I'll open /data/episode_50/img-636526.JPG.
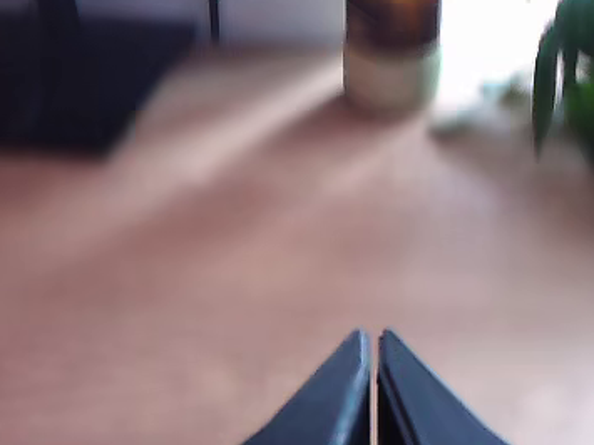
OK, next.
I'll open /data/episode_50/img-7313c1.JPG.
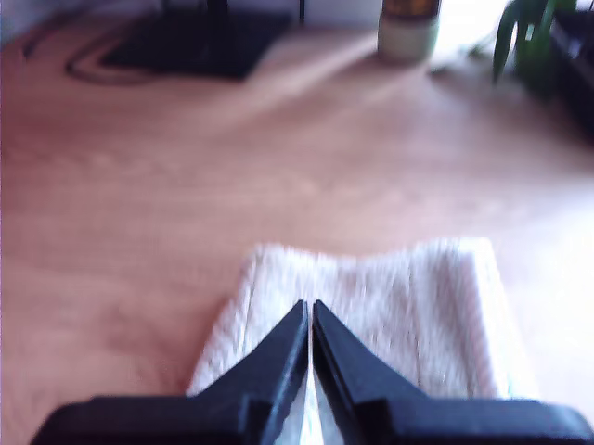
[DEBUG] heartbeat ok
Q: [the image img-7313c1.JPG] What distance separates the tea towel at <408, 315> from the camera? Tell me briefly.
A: 0.229 m.
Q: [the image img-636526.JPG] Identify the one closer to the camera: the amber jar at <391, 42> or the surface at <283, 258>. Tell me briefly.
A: Going with the surface at <283, 258>.
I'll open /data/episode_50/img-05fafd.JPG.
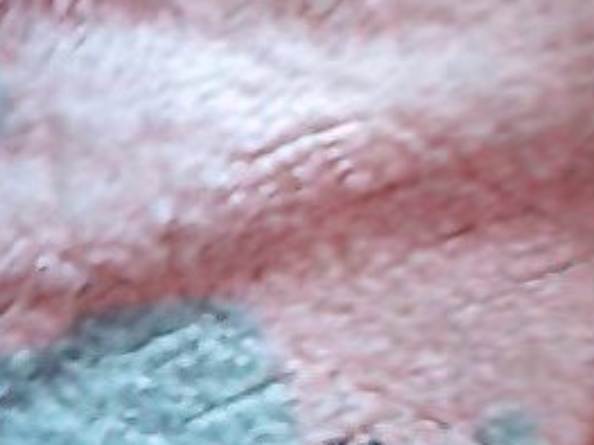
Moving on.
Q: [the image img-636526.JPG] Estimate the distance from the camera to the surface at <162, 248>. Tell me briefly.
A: 0.385 m or so.
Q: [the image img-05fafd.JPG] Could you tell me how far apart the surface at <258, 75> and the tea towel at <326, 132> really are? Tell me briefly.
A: 0.014 m
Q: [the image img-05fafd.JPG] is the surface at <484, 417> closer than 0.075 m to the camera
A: no
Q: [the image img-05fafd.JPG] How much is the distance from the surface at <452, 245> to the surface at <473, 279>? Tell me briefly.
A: 0.007 m
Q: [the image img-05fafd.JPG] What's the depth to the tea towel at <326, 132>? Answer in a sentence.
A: The tea towel at <326, 132> sits about 0.166 m away.
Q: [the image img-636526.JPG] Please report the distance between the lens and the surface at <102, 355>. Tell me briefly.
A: Estimated at 0.331 m.
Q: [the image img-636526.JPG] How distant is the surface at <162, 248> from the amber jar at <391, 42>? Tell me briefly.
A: 0.182 m or so.
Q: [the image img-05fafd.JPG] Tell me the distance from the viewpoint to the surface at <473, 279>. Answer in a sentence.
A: I'd say 0.181 m.
